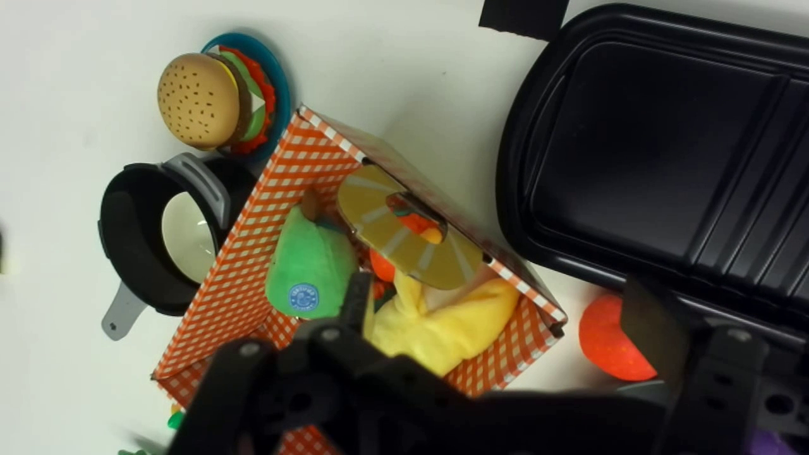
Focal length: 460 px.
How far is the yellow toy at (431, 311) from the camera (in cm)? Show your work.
True size ≈ 6.6 cm
Opposite edges: (395, 297), (497, 338)
Apparent size = √((497 − 395)² + (338 − 297)²) = 110 px
Distance from the camera = focal length × true size / apparent size = 460 × 6.6 / 110 = 27.6 cm
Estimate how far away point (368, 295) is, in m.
0.139
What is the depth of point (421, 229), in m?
0.232
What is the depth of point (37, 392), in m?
0.630
